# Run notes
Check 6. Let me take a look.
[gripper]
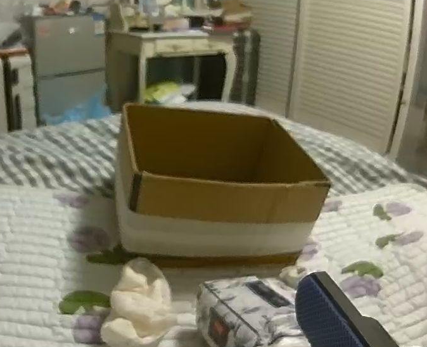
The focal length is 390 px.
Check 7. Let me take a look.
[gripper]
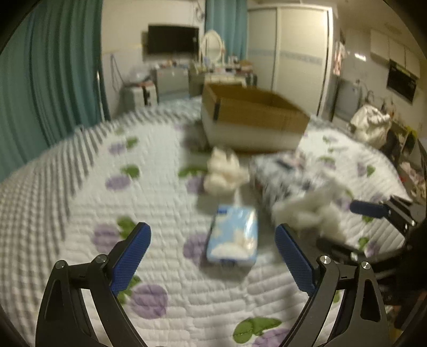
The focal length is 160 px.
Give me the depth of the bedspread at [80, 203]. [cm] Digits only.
21
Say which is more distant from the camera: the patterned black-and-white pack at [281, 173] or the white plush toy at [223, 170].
white plush toy
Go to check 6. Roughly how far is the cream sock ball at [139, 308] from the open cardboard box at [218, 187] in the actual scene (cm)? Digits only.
13
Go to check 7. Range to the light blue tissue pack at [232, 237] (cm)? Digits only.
17
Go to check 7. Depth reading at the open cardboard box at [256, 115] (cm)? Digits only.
27
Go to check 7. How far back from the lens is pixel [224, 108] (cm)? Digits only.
26
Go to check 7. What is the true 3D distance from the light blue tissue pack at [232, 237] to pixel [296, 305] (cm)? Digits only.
12
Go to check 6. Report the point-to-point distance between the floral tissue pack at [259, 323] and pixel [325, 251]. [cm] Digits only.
26
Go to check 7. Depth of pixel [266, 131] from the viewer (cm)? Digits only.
30
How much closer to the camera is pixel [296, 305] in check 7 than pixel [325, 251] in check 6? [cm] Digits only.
36
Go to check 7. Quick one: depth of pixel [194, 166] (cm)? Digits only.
29
